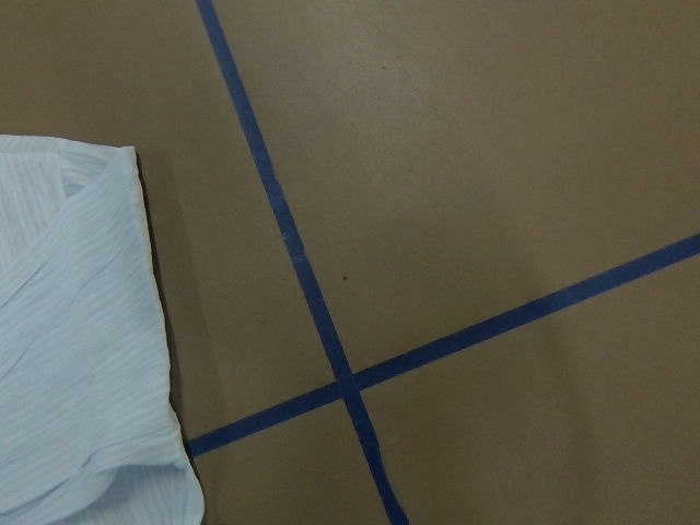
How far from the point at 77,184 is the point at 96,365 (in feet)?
0.380

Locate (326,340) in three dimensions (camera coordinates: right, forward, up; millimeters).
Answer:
(-14, 290, -46)

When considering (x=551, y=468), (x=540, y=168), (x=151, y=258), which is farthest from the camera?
(x=151, y=258)

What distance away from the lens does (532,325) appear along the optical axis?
27.7 centimetres

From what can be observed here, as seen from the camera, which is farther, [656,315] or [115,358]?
[115,358]

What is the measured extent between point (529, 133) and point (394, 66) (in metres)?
0.091

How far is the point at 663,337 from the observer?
26.7 cm

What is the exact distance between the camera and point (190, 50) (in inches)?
12.93

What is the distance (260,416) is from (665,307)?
229 mm

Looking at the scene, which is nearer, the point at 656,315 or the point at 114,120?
the point at 656,315

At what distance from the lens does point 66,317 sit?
0.308m

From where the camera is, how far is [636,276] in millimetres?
272

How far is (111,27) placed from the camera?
0.339 metres

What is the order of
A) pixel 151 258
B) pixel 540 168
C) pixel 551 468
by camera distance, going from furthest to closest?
pixel 151 258 > pixel 540 168 > pixel 551 468

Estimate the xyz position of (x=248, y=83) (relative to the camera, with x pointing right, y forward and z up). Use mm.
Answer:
(-65, 320, 112)

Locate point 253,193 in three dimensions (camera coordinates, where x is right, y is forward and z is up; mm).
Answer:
(-60, 309, 41)

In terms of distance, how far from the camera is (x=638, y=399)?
26.5 cm

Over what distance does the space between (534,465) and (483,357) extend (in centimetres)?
6.1

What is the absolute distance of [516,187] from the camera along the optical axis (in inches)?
11.36

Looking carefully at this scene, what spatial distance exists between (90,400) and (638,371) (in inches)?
11.98

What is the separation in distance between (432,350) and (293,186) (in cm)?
12.7

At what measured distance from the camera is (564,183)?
0.936ft

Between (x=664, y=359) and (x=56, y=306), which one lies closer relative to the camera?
(x=664, y=359)
